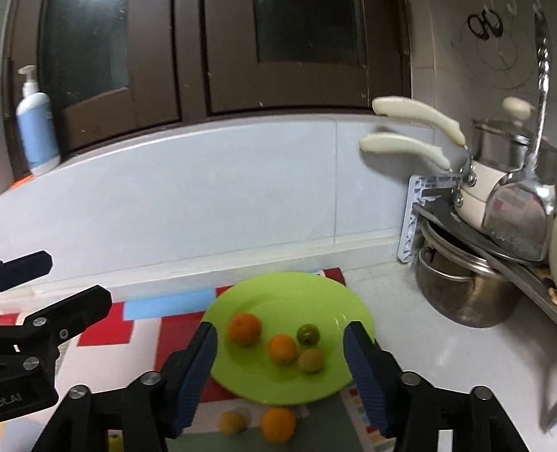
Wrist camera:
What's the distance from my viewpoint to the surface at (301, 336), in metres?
Maybe 0.290 m.
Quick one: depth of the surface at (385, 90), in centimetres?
It's about 40.8 cm away.
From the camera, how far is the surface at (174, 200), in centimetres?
Somewhere near 35.4 cm.
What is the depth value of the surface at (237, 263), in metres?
0.406 m or so.
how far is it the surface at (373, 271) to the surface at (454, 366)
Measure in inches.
Around 8.8 in, point to point.
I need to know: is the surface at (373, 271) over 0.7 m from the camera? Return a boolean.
false
